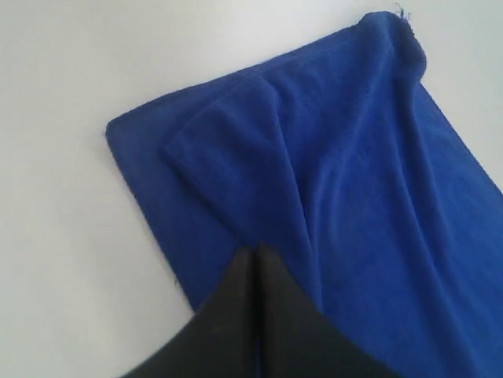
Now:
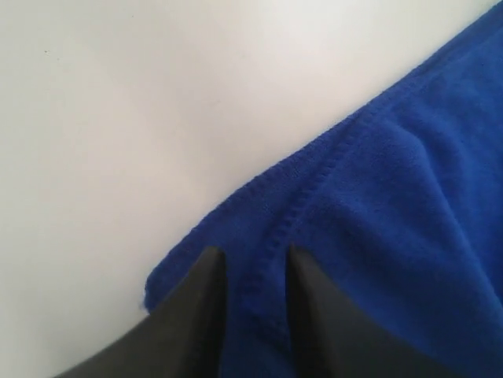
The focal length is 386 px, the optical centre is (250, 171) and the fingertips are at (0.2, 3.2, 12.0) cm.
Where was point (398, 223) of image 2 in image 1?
[251, 125]
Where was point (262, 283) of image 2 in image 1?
[172, 139]
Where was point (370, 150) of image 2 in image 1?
[246, 89]
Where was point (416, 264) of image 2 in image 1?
[256, 143]
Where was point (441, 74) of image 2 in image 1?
[298, 59]
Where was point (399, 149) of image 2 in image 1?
[262, 91]
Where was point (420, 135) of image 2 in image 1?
[276, 88]
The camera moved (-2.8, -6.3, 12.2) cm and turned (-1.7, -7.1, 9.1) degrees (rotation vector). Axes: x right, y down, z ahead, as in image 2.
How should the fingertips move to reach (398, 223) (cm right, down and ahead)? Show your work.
In image 1: (251, 125)
Lens distortion: small
Corrected for the turn = (251, 125) rotated by (1.7, 7.1, -9.1) degrees = (291, 110)
Shift in y = 110 - 223 = -113 px
Pixels from centre = 110 - 171 = -61 px
Depth = (focal length * move down - pixels from centre * move ahead) / shift = (386 * (-6.3) - (-61) * 12.2) / (-113) = (-2431.8 - (-744.2)) / (-113) = -1687.6 / (-113) = 14.9 cm
Right of the camera = (x - centre x) * depth / focal length = (398 - 250) * 14.9 / 386 = 5.7 cm
Down from the camera = (y - centre y) * depth / focal length = (223 - 171) * 14.9 / 386 = 2.0 cm
Offset = (right, down, depth) - fingertips = (5.7, 2.0, 14.9) - (0.2, 3.2, 12.0) = (5.5, -1.2, 2.9) cm
Is that point where the fingertips would close? no
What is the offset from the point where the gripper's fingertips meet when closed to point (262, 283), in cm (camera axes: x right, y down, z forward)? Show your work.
In image 1: (172, 139)
Lens distortion: small
Corrected for the turn = (172, 139) rotated by (1.7, 7.1, -9.1) degrees = (216, 137)
Shift in y = 137 - 283 = -146 px
Pixels from centre = 137 - 171 = -34 px
Depth = (focal length * move down - pixels from centre * move ahead) / shift = (386 * (-6.3) - (-34) * 12.2) / (-146) = (-2431.8 - (-414.8)) / (-146) = -2017 / (-146) = 13.8 cm
Right of the camera = (x - centre x) * depth / focal length = (262 - 250) * 13.8 / 386 = 0.4 cm
Down from the camera = (y - centre y) * depth / focal length = (283 - 171) * 13.8 / 386 = 4.0 cm
Offset = (right, down, depth) - fingertips = (0.4, 4.0, 13.8) - (0.2, 3.2, 12.0) = (0.2, 0.8, 1.8) cm
Is that point where the fingertips would close? maybe
